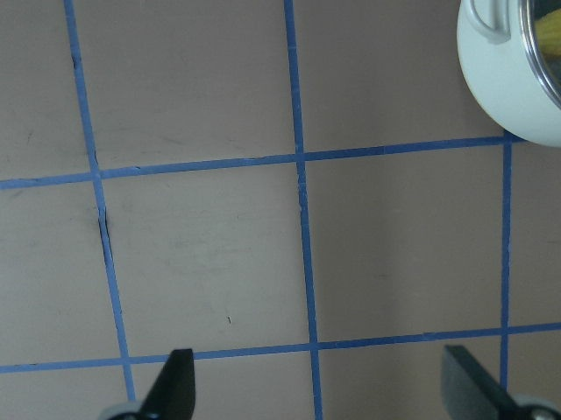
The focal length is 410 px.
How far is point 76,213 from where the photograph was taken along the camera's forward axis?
48.3cm

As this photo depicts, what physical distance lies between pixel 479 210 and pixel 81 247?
1.573 feet

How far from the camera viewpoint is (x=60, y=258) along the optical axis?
0.493m

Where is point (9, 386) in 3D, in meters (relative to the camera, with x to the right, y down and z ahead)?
(-0.358, 0.231, 0.523)

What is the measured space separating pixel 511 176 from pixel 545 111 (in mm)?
139

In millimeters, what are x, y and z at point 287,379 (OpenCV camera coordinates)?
(3, 218, 520)

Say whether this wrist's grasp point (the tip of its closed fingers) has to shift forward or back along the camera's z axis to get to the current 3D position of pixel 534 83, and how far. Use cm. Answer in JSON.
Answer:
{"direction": "forward", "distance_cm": 17.5}

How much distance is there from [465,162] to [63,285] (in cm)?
50.6

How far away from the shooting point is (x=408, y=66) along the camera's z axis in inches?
17.86

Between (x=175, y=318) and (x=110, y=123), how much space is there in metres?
0.247

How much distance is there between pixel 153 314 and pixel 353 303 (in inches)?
9.79

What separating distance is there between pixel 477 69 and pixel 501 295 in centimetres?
27.6

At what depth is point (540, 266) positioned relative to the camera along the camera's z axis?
493 millimetres

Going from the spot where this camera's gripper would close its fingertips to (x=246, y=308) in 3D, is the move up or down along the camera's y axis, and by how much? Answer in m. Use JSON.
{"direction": "down", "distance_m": 0.065}

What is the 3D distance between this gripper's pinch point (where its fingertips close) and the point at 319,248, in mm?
331

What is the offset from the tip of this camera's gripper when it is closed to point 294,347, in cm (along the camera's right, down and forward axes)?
(0.1, 11.7, 35.2)

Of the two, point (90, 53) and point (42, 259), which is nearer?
point (90, 53)

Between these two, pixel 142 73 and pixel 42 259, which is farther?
pixel 42 259

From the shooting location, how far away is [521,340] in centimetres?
51.1

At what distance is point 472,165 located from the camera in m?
0.473

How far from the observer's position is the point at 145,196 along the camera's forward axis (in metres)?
0.479

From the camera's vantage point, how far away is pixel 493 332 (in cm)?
50.8

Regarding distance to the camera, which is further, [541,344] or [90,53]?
[541,344]

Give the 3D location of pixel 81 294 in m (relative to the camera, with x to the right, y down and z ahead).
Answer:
(-0.250, 0.105, 0.501)

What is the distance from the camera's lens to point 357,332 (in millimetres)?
509
